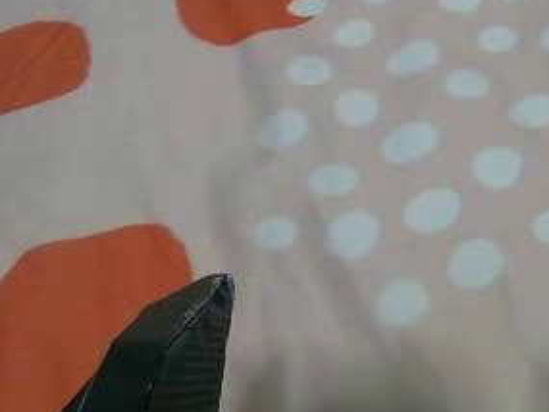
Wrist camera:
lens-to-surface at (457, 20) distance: 246 mm
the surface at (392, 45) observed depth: 246 mm
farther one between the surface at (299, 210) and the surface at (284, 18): the surface at (284, 18)
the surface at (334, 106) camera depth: 237 mm
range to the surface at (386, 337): 207 mm
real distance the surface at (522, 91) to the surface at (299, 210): 77 mm
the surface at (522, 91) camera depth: 228 mm
